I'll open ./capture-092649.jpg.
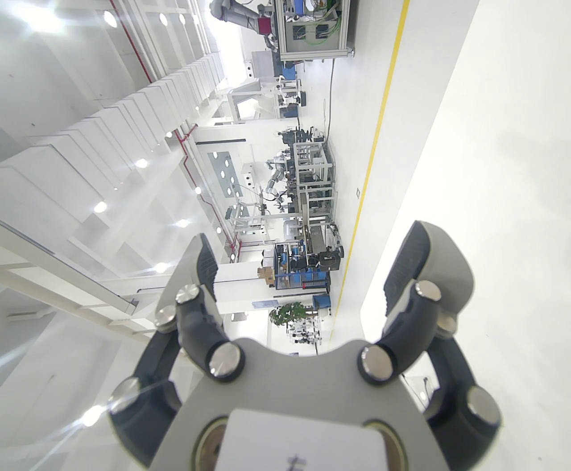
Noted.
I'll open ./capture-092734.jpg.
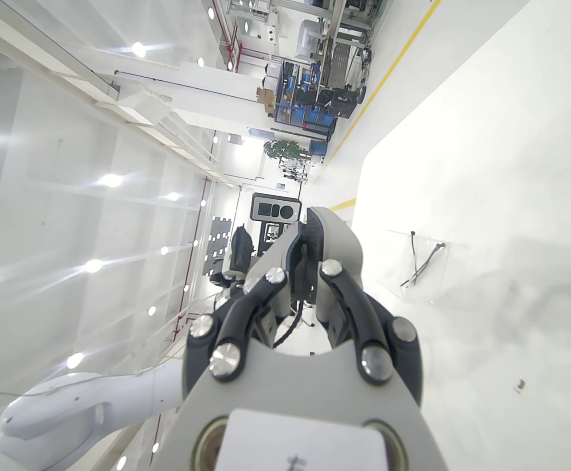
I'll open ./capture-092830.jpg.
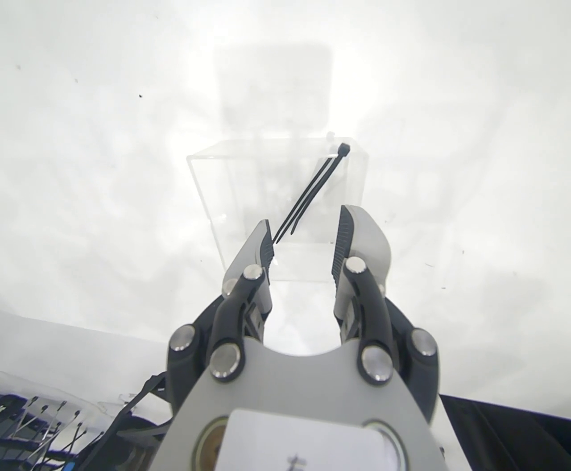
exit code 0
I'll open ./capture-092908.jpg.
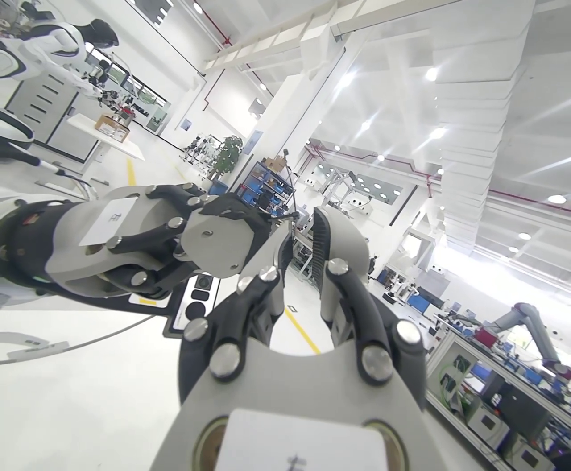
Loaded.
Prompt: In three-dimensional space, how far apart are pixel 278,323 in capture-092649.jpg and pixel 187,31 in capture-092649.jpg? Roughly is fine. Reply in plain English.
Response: The segment joining pixel 278,323 in capture-092649.jpg and pixel 187,31 in capture-092649.jpg has a length of 15.0 m.

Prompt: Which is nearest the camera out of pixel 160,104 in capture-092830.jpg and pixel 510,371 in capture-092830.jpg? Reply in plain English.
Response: Of the two, pixel 160,104 in capture-092830.jpg and pixel 510,371 in capture-092830.jpg, the one nearest the camera is pixel 160,104 in capture-092830.jpg.

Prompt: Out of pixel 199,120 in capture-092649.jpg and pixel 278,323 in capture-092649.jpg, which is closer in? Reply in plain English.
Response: Checking pixel 199,120 in capture-092649.jpg against pixel 278,323 in capture-092649.jpg, the one with less depth is pixel 278,323 in capture-092649.jpg.

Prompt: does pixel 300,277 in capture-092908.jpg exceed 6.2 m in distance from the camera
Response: no

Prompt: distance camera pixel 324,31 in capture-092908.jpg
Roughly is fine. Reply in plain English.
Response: The camera sees pixel 324,31 in capture-092908.jpg at a depth of 5.6 m.

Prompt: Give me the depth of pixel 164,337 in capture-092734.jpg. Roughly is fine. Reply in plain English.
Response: Pixel 164,337 in capture-092734.jpg lies at roughly 8.6 m from the camera.

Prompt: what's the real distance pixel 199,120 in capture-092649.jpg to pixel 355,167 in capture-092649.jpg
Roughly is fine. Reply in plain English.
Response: The segment joining pixel 199,120 in capture-092649.jpg and pixel 355,167 in capture-092649.jpg has a length of 12.8 m.

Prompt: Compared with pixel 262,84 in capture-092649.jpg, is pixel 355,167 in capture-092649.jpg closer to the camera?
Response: yes

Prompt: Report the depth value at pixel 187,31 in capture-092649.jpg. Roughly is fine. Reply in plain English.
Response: The range from the camera to pixel 187,31 in capture-092649.jpg is 10.6 m.

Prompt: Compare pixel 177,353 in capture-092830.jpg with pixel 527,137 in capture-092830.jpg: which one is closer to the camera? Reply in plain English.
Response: Between pixel 527,137 in capture-092830.jpg and pixel 177,353 in capture-092830.jpg, the nearer to the camera turns out to be pixel 177,353 in capture-092830.jpg.

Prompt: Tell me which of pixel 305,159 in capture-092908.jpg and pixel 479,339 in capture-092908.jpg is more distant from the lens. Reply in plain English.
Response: Between pixel 479,339 in capture-092908.jpg and pixel 305,159 in capture-092908.jpg, the one that lies farther from the camera is pixel 305,159 in capture-092908.jpg.

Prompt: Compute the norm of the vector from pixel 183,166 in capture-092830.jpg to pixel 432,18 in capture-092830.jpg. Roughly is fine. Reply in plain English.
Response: As the crow flies, pixel 183,166 in capture-092830.jpg to pixel 432,18 in capture-092830.jpg is 0.2 m.

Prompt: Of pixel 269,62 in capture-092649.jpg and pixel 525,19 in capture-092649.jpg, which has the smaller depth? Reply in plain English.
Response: Looking at pixel 269,62 in capture-092649.jpg and pixel 525,19 in capture-092649.jpg, the camera sits closer to pixel 525,19 in capture-092649.jpg.

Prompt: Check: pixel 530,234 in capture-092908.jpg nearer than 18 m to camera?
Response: yes

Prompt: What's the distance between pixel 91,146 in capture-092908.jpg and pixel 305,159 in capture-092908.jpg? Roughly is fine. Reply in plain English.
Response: Pixel 91,146 in capture-092908.jpg and pixel 305,159 in capture-092908.jpg are 11.1 m apart.

